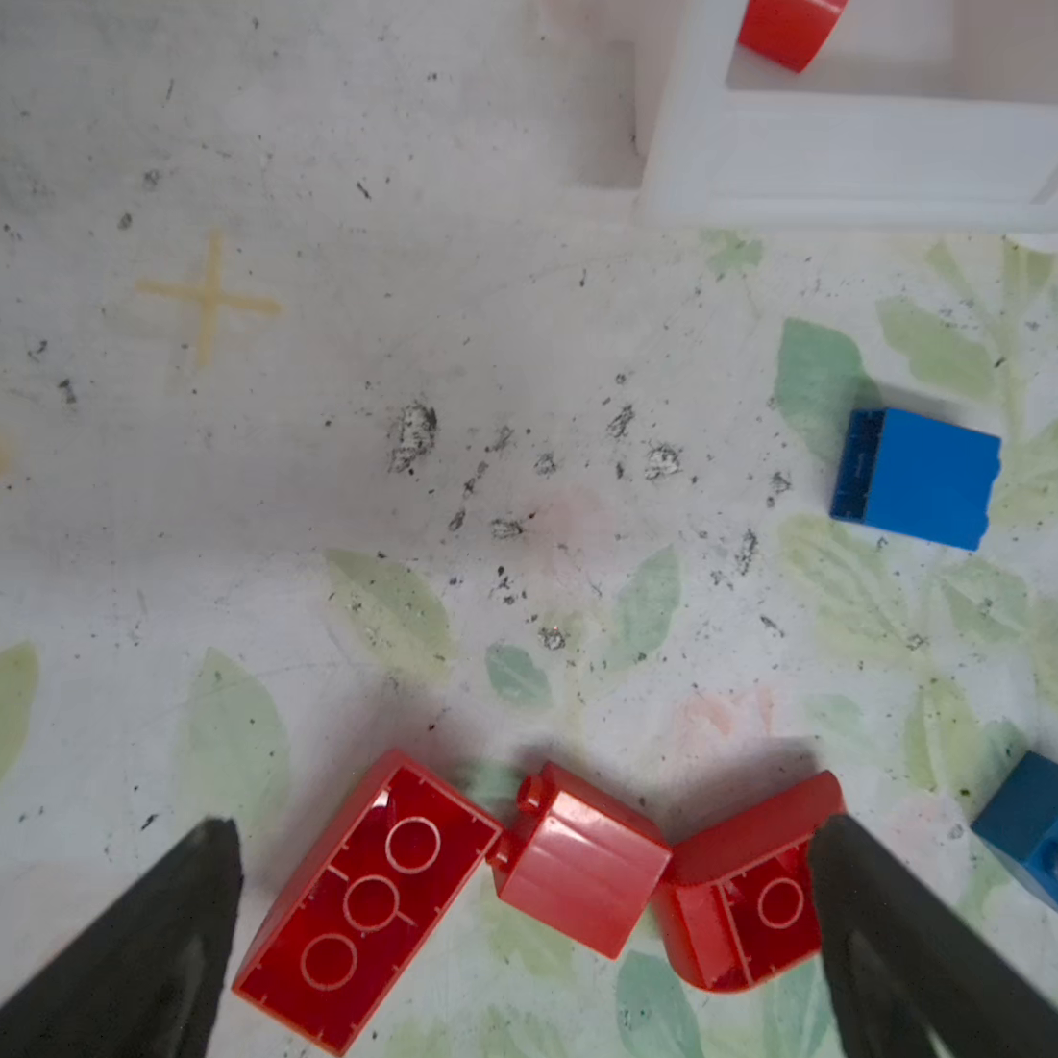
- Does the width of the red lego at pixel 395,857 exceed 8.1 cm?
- no
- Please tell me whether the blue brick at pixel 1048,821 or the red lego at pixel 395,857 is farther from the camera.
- the blue brick
